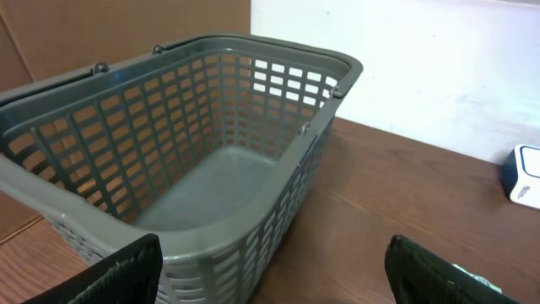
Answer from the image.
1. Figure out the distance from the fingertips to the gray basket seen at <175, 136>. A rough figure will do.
Approximately 45 cm.
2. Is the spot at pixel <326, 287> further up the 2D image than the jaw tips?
No.
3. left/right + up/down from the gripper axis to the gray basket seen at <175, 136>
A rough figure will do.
Left: 18 cm; down: 12 cm.
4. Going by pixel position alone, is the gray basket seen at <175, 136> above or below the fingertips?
Above.
